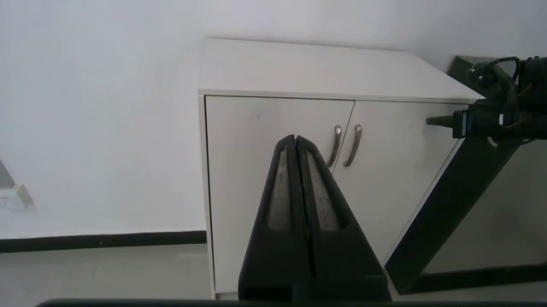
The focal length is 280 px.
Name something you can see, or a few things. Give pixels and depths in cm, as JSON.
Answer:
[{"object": "cabinet", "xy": [325, 72], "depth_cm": 49.0}]

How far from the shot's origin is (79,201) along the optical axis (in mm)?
828

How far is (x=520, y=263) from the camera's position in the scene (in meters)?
0.977

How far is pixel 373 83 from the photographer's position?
18.68 inches

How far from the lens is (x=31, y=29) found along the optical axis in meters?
0.552

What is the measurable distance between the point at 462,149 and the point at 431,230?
0.249 metres

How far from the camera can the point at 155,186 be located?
32.73 inches

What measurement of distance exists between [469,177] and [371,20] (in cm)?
43.9

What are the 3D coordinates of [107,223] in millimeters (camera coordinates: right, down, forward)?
(-533, 217, 901)

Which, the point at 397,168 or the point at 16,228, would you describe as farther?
the point at 16,228

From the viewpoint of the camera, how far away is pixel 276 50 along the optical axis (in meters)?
0.565

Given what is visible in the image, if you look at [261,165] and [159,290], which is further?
[159,290]

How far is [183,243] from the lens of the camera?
993 millimetres

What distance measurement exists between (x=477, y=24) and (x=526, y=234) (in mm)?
646

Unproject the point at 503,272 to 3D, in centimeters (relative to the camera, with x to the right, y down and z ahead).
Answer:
(85.5, 42.7, 102.2)

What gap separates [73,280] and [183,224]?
1.205ft

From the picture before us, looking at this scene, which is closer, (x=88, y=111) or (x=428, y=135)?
(x=428, y=135)

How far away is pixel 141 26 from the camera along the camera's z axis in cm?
57.3
